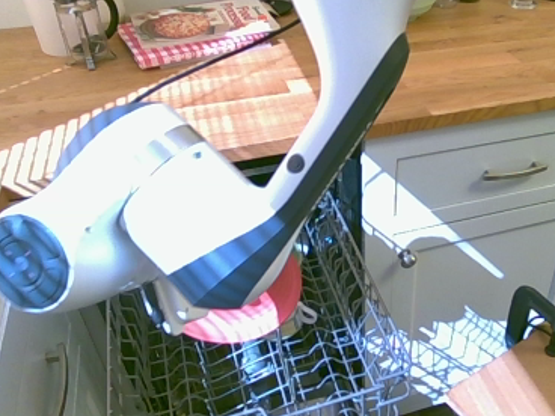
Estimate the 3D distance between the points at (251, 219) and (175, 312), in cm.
20.6
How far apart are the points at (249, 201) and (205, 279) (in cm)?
6.5
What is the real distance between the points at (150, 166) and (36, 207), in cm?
7.7
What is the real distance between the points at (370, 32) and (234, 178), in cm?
15.0
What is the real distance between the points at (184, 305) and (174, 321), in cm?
1.9
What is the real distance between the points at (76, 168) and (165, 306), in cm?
20.1
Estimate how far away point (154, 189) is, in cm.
41.6
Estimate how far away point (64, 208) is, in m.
0.40
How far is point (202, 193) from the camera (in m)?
0.42
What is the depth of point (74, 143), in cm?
43.2
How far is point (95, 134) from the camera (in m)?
0.42
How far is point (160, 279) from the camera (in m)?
0.57
